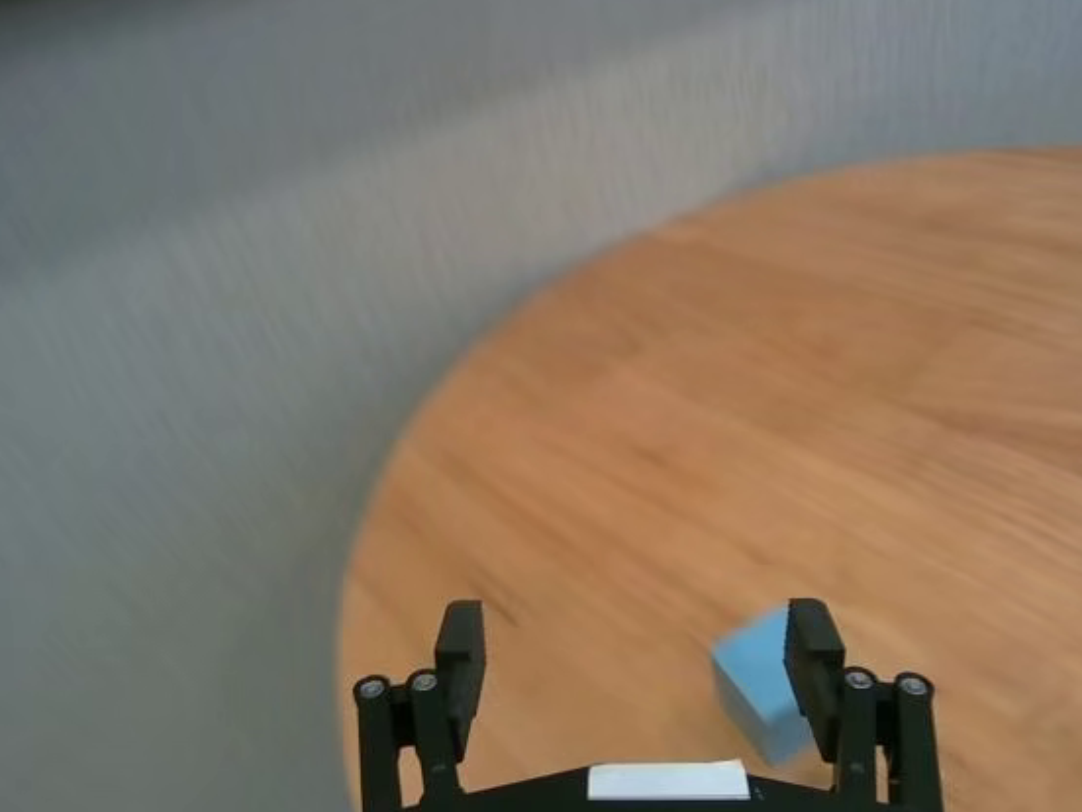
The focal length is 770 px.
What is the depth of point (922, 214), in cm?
48.7
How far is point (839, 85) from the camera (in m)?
0.571
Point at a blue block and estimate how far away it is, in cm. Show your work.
Location: (747, 661)
Edge pixels: (746, 626), (775, 764)
Apparent size = √((775 - 746)² + (764 - 626)²) = 141 px
Physical size ≈ 4.2 cm
Distance = focal length × physical size / apparent size = 770 × 4.2 / 141 = 22.9 cm
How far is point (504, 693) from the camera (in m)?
0.283
